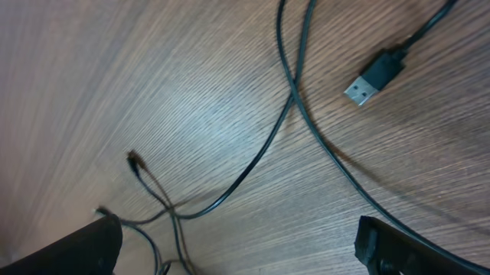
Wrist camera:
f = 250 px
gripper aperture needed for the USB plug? I'd say 0.6 inches.
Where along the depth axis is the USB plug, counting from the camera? I'd estimate 5.0 inches.
